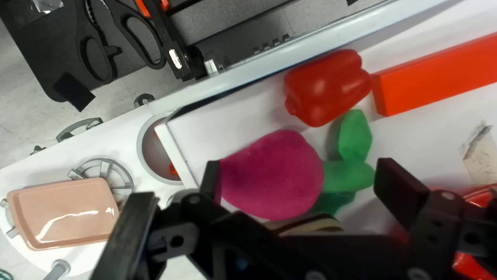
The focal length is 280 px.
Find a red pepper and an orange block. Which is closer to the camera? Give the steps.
Red pepper: at (328, 83), depth ≈ 15.6 cm
Orange block: at (458, 69), depth ≈ 18.0 cm
Comparison: 15.6 < 18.0
Closer to the camera: red pepper
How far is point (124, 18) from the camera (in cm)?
29.4
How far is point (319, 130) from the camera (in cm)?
20.1
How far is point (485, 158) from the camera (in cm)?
20.4
